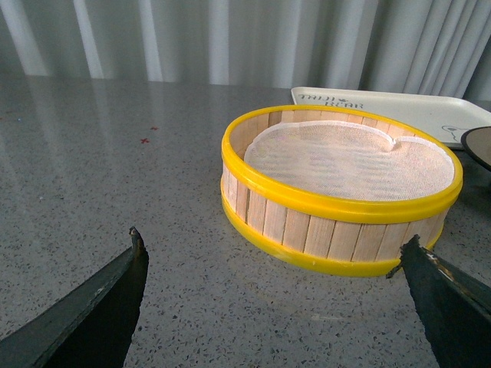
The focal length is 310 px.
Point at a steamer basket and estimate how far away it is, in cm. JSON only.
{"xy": [319, 233], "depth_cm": 21.8}
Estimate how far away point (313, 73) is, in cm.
71.8
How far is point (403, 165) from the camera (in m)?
0.328
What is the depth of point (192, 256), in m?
0.244
